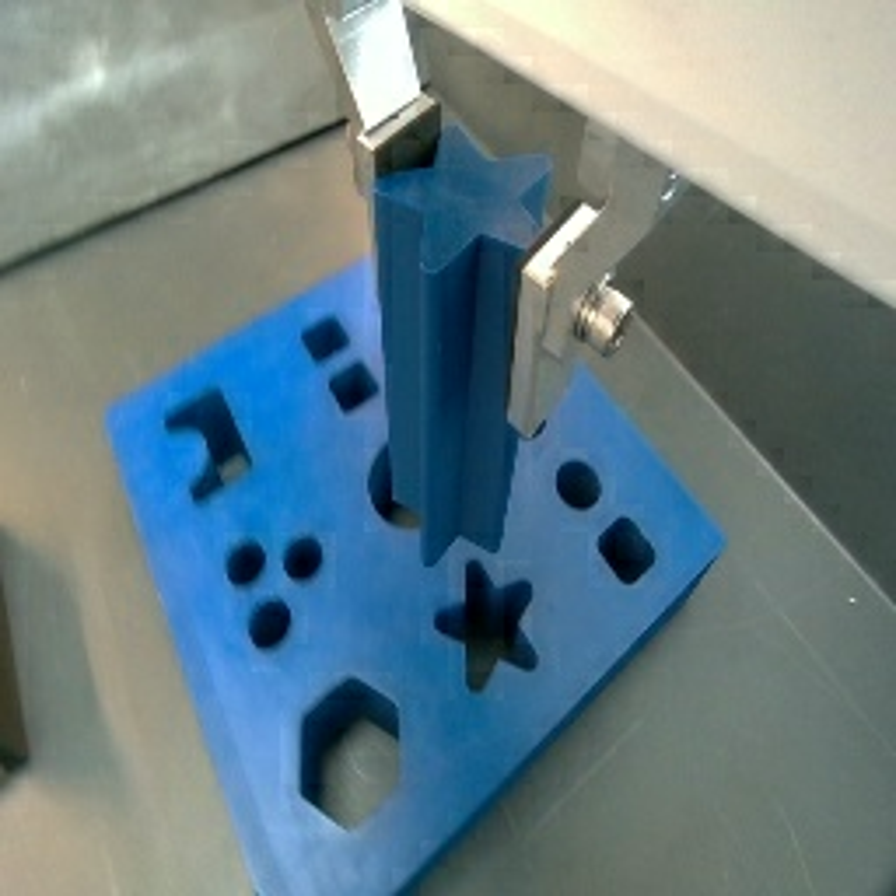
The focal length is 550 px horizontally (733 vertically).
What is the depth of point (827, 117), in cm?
6.7
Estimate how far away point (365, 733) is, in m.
0.27
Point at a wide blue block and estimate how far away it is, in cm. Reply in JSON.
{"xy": [295, 610], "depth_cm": 24.3}
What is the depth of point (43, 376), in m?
0.37
